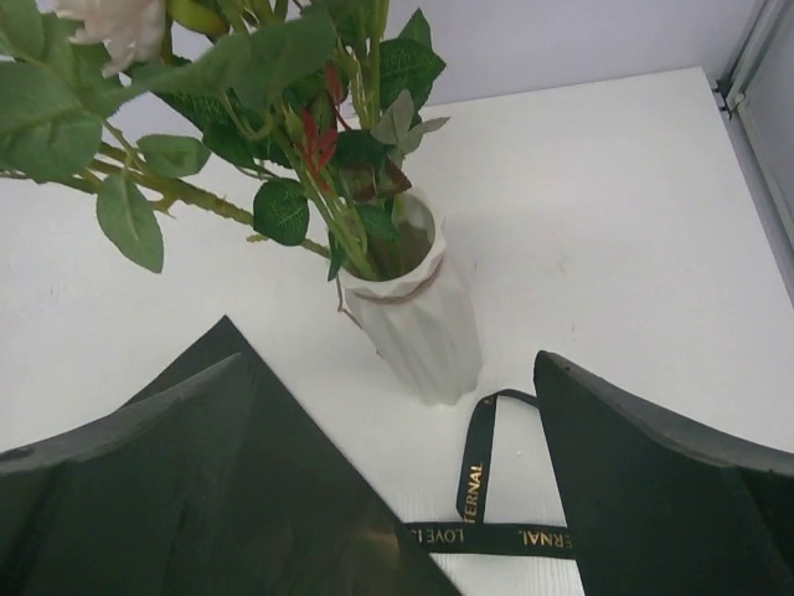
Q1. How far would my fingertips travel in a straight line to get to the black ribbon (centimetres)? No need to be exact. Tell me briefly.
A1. The straight-line distance between the gripper tips and the black ribbon is 31 cm.

